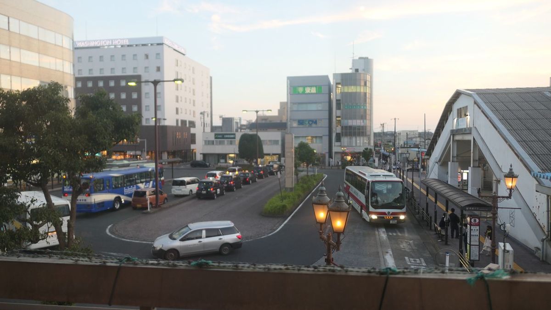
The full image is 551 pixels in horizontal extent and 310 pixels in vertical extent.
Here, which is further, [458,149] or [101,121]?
[458,149]

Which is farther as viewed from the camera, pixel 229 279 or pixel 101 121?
pixel 101 121

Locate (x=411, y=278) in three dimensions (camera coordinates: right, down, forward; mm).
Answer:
(998, 908, 2762)

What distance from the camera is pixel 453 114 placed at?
1304 inches

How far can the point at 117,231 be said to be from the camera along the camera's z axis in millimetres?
18906

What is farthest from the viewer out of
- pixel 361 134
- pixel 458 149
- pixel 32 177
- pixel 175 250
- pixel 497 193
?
pixel 361 134

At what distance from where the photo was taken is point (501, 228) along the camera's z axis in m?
19.3

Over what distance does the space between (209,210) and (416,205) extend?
14.0 metres

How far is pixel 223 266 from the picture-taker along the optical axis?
10.1ft

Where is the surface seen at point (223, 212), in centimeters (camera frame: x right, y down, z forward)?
(-336, 370, 2422)

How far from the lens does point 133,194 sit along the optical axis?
82.9ft

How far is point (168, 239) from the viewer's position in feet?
48.1

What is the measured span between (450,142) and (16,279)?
3486 centimetres

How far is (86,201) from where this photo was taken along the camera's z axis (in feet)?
74.7

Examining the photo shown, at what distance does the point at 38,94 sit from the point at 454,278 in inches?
415

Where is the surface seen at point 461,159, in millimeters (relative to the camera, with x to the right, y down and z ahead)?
(17665, 437, 35719)

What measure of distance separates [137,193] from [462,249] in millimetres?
19491

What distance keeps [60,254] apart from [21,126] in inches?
298

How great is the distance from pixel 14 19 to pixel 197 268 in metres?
39.9

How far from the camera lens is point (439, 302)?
2.73 meters

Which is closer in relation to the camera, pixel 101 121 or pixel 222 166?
pixel 101 121

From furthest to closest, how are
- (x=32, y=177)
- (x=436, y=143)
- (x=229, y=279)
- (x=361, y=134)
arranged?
(x=361, y=134), (x=436, y=143), (x=32, y=177), (x=229, y=279)

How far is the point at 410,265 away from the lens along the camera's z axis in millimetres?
13711
